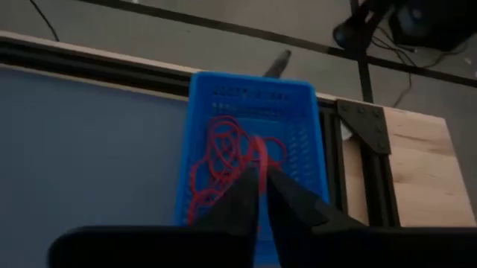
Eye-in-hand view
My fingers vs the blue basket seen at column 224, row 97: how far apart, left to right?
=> I'd say 1.0 in left.
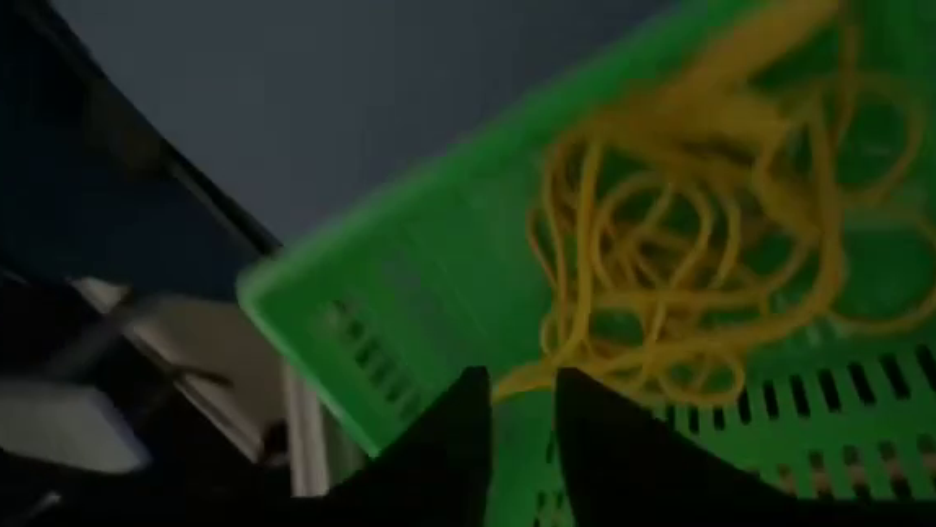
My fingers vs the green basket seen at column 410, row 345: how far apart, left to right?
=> I'd say 1.2 in left.
